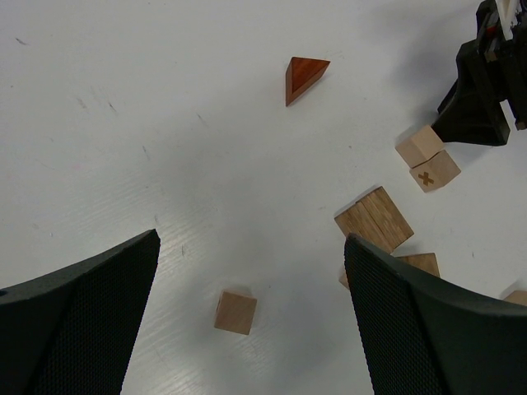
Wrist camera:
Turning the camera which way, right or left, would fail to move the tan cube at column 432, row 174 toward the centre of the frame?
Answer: left
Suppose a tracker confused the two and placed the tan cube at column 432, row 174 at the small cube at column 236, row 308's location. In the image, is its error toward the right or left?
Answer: left
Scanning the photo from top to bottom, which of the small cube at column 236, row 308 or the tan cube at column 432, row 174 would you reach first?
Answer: the tan cube
